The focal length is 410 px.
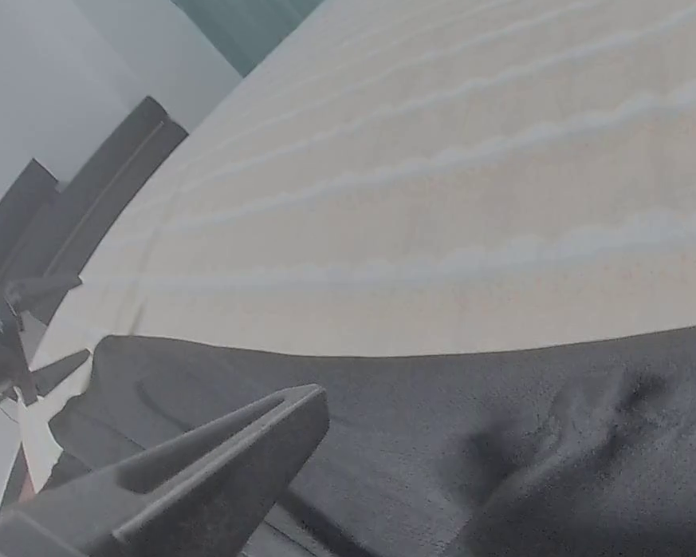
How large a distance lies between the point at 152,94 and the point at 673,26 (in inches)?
98.34

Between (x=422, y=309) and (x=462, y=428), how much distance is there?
61 mm

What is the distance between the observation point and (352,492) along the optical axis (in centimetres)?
15.7

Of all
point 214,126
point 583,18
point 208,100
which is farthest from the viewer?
point 208,100

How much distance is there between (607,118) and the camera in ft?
0.537

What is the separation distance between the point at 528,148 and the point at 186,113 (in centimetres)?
248.7

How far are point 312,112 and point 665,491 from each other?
1.447 ft

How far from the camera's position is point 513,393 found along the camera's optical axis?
133mm

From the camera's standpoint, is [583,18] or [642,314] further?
[583,18]

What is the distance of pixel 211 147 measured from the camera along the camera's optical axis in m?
0.650

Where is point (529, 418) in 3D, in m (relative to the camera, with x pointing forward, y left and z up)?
(0.125, -0.055, -0.048)

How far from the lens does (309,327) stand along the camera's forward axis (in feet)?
0.775

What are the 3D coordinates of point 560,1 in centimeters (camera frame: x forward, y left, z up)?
(25.3, -15.9, 22.3)

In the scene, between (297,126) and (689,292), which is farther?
(297,126)

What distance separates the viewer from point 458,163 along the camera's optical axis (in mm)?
224

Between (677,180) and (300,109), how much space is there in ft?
1.398

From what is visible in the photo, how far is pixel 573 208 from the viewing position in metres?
0.155

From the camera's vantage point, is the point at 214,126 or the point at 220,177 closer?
the point at 220,177

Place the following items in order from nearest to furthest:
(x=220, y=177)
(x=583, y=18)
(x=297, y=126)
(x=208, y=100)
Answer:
(x=583, y=18), (x=297, y=126), (x=220, y=177), (x=208, y=100)

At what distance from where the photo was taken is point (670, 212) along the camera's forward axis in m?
0.121

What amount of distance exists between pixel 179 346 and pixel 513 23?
364 mm

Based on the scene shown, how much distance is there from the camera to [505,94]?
0.231 metres

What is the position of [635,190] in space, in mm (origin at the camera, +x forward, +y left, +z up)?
(136, -114, 33)
